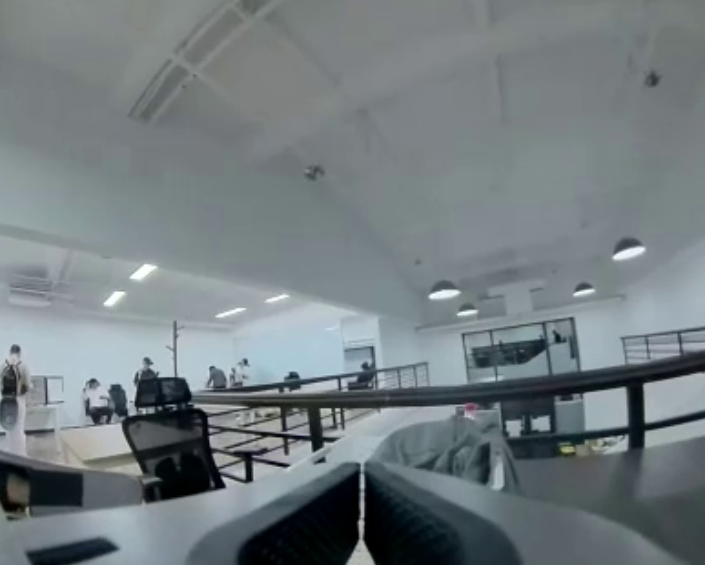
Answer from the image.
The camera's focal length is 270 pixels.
Which is the closer of the two, the surface at column 141, row 256 or the surface at column 569, row 192? -> Depth-wise, of the surface at column 141, row 256 and the surface at column 569, row 192, the nearer is the surface at column 141, row 256.
At what distance from the camera does the surface at column 296, row 230 appear? A rough figure will do. -> From the viewpoint of this photo, the surface at column 296, row 230 is 12 feet away.
Work out how far the surface at column 255, row 170 is from the camera's viewpoint. A rough figure will do. -> The z-distance from the camera to the surface at column 255, row 170 is 10 feet.
I want to know how far the surface at column 297, row 123 is from the camera. A rough figure will do. -> Relative to the camera, the surface at column 297, row 123 sits at a depth of 9 feet.
the depth at the surface at column 352, row 104? A rough figure will do. -> Measured from the camera, the surface at column 352, row 104 is 9 feet away.
How far is the surface at column 352, row 104 from the surface at column 438, row 462? A rough figure will do. -> The direct distance between the surface at column 352, row 104 and the surface at column 438, row 462 works out to 10 feet.
Now find how far the surface at column 255, row 170 is from the surface at column 141, row 256. A rough figure will do. -> The Euclidean distance from the surface at column 141, row 256 to the surface at column 255, row 170 measures 5 feet.
How far is the surface at column 296, row 230 located from the surface at column 297, row 123? A rough figure will do. -> A string stretched from the surface at column 296, row 230 to the surface at column 297, row 123 would measure 4 feet.
